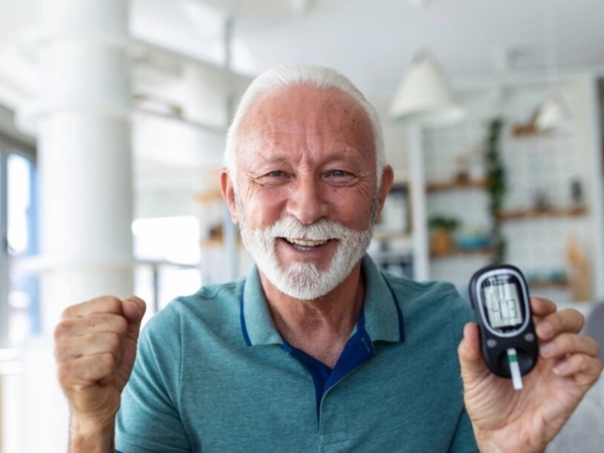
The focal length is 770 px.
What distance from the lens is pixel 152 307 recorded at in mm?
7880

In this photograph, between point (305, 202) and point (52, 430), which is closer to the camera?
point (305, 202)

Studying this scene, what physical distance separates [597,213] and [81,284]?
5202 mm

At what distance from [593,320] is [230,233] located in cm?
333

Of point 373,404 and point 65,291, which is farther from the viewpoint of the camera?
point 65,291

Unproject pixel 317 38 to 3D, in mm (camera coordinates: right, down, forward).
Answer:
(123, -1487, 6089)

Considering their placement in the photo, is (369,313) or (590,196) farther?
(590,196)

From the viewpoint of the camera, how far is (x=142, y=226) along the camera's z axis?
32.4 feet

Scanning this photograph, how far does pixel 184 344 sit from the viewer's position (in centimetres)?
137

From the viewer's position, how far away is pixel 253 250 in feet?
4.76

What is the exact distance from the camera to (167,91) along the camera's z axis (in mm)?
3942

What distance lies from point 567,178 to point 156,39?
3.93m

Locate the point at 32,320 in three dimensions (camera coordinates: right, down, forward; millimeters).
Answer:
(-2587, 907, 7313)

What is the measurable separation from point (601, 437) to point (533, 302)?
0.43 metres

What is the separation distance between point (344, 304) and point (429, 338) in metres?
0.17

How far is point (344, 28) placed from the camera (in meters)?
5.90

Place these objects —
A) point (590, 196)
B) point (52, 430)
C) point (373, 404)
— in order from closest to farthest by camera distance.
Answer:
1. point (373, 404)
2. point (52, 430)
3. point (590, 196)

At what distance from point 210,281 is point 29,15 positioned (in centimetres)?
367

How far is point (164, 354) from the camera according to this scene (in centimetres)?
136

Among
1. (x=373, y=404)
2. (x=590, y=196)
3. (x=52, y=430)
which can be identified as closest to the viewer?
(x=373, y=404)

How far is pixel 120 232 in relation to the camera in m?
3.26

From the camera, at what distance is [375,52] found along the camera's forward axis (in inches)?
255

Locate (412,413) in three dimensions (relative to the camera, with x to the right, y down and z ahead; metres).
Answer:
(0.19, 0.33, 1.36)
